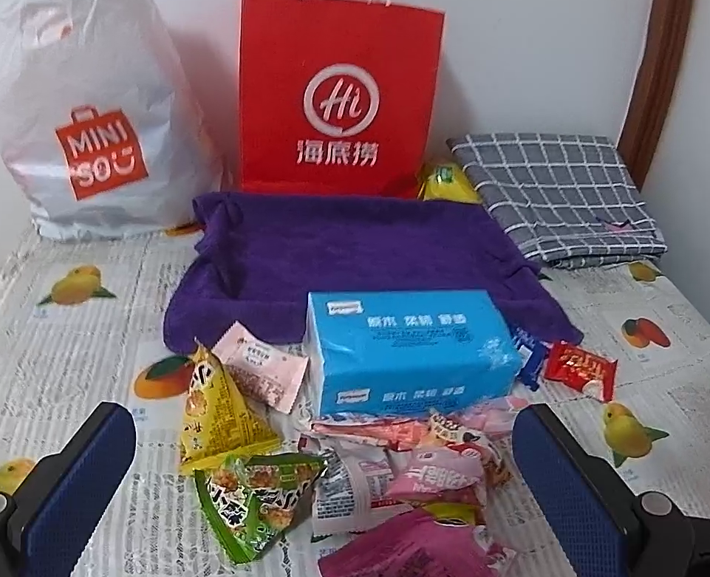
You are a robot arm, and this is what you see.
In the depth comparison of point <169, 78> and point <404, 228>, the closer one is point <169, 78>.
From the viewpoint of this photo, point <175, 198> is 47.8 centimetres away.
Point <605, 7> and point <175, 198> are 72.6 centimetres apart.
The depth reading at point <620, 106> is 68.6 centimetres.
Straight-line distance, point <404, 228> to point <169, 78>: 32.7 centimetres.
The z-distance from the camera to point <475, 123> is 65.4 centimetres.
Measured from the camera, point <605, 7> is 56.3 centimetres away.
